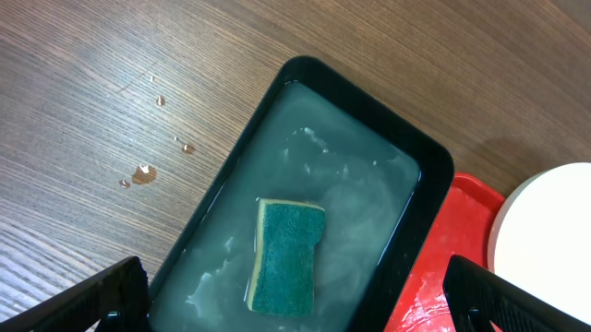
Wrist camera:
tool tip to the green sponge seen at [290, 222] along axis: 13.2 cm.
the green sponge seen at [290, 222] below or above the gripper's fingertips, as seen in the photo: Above.
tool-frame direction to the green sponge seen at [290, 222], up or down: Down.
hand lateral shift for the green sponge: Left by 0.4 cm.
